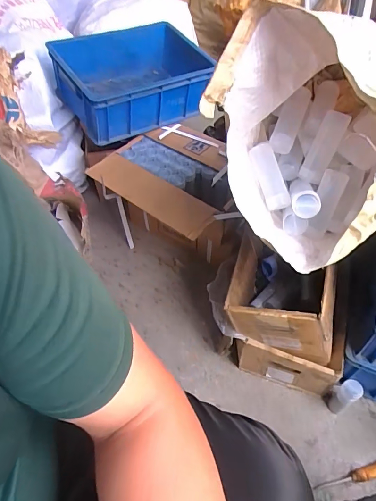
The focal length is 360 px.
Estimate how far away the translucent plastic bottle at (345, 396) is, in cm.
77.7
